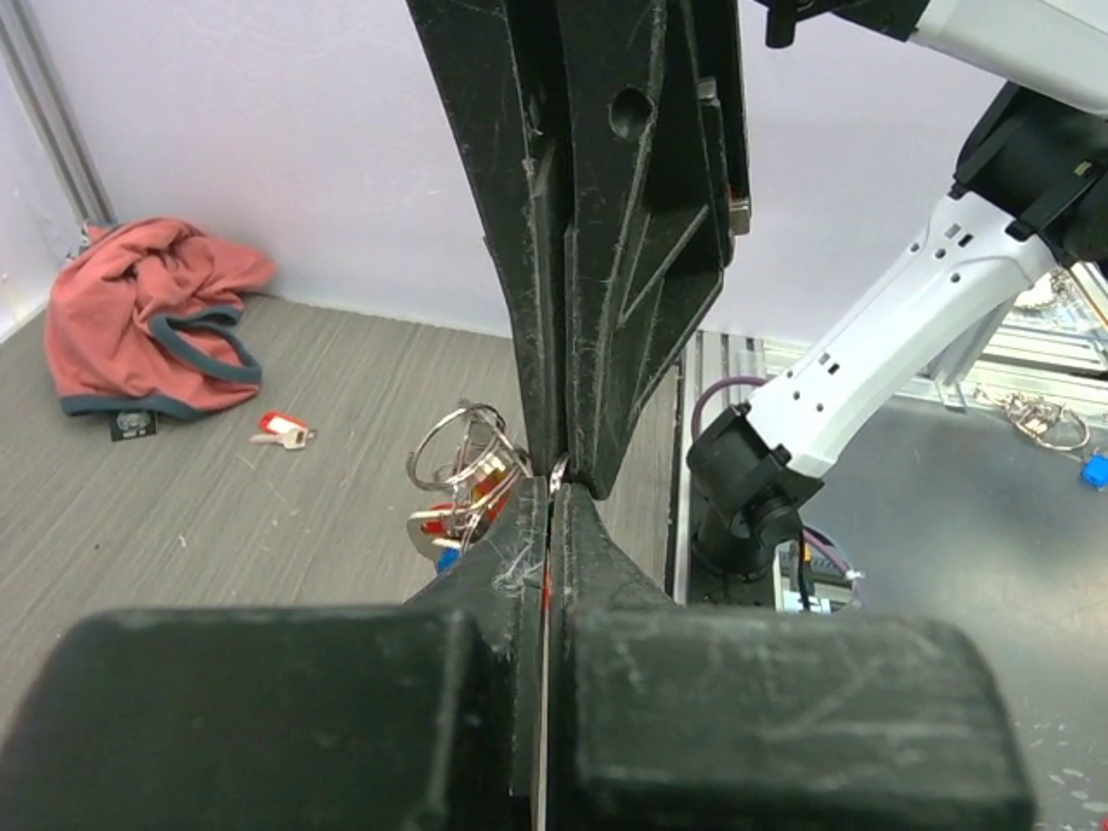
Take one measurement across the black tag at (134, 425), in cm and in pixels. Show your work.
Physical size ≈ 4.0 cm
Endpoints: (111, 425), (156, 425)
Apparent size = 156 - 111 = 45 px
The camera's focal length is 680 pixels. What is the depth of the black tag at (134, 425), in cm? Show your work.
Distance = focal length · physical size / apparent size = 680 · 4.0 / 45 = 60.4 cm
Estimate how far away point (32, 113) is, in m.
0.707
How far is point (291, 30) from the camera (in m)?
0.635
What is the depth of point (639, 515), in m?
0.604
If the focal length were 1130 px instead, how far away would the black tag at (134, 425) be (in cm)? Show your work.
Distance = focal length · physical size / apparent size = 1130 · 4.0 / 45 = 100.4 cm
